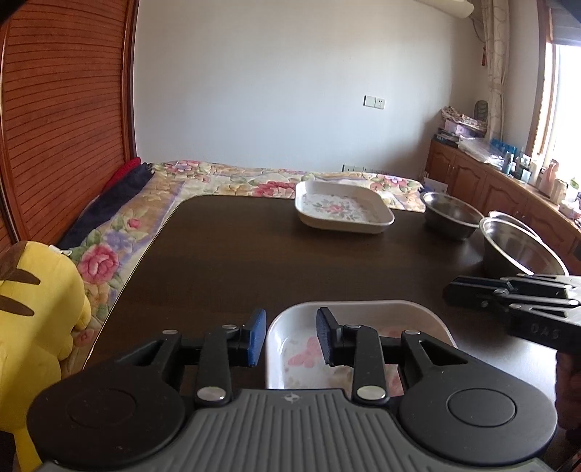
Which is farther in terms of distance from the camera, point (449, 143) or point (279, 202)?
point (449, 143)

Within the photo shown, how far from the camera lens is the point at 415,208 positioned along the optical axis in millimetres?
1194

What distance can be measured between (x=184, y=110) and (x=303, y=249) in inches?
78.20

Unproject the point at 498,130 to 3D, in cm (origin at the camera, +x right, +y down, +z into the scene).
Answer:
(158.9, -97.4, 150.9)

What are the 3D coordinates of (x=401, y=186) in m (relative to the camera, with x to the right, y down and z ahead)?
(0.572, -0.371, 1.356)

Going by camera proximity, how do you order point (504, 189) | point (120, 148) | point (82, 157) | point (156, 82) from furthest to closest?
point (156, 82) > point (504, 189) > point (120, 148) > point (82, 157)

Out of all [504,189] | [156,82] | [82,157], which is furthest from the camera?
[156,82]

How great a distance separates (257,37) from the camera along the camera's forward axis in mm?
1495

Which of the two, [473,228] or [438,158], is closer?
[473,228]

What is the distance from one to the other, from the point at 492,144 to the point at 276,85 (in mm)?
1697

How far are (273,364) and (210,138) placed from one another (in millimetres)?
2087

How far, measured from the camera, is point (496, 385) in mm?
54

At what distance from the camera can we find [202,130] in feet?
6.113

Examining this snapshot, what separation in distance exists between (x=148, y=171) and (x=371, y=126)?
1666 mm

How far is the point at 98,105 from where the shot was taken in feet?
2.280

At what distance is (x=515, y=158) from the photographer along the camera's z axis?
1.367 m

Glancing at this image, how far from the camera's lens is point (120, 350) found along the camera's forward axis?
18.7 cm

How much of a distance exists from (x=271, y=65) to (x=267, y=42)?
0.197 metres

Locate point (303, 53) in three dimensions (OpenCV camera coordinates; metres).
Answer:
(0.066, -1.475, 1.599)

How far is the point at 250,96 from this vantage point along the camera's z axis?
1.761 metres

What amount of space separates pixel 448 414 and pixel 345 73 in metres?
2.189

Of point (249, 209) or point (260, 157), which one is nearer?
point (249, 209)

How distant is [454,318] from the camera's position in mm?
258
